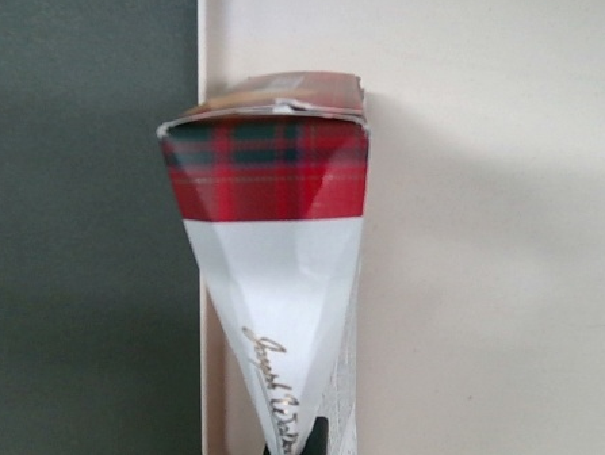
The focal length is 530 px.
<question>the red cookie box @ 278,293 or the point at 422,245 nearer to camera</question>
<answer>The red cookie box @ 278,293.</answer>
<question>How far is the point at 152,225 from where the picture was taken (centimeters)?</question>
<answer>Approximately 23.3 centimeters.</answer>
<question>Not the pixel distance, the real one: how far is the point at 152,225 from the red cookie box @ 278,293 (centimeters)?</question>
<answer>Approximately 12.5 centimeters.</answer>
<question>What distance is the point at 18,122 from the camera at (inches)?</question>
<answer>Approximately 8.7 inches.</answer>
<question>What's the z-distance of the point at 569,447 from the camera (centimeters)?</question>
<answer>Approximately 26.5 centimeters.</answer>
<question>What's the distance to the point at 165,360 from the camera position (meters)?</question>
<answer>Approximately 0.251 meters.</answer>
